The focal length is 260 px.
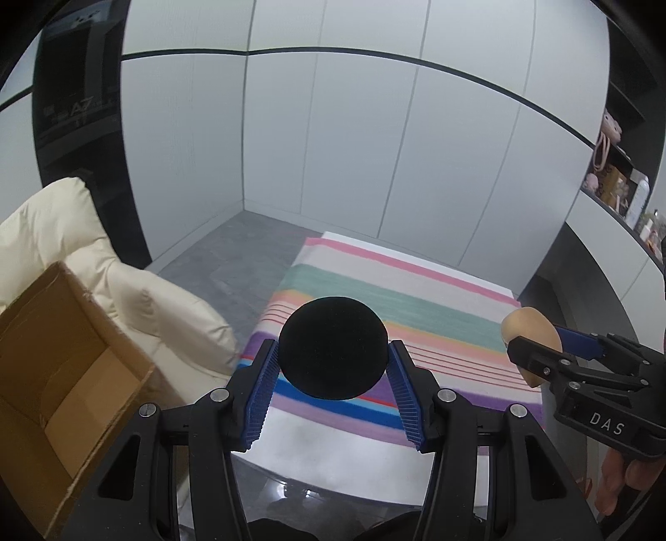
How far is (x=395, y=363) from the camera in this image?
10.3 cm

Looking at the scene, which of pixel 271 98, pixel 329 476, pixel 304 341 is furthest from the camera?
pixel 271 98

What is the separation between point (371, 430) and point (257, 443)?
15.6 cm

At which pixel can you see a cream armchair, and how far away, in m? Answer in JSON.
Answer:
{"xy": [137, 291], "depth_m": 0.345}

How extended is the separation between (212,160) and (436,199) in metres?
1.168

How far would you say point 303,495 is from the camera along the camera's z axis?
53.5cm

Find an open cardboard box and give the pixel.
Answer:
(63, 375)

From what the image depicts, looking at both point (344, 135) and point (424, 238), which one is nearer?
point (344, 135)

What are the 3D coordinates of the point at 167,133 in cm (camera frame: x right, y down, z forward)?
(-71.1, -64.2, 80.7)

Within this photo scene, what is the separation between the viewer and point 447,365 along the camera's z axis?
40.0cm

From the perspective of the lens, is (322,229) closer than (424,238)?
No

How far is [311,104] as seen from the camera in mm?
1039

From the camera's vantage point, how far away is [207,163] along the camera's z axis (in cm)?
113.1

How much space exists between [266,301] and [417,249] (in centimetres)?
82.1

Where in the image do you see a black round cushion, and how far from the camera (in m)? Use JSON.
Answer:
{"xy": [332, 348], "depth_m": 0.115}

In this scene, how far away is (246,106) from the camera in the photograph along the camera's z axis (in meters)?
1.145

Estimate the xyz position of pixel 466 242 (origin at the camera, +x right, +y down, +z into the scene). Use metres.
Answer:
(0.694, -0.195, 1.175)

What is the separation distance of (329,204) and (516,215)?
988 mm

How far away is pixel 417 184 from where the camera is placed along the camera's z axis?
1.108 metres

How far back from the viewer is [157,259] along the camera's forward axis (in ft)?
3.449
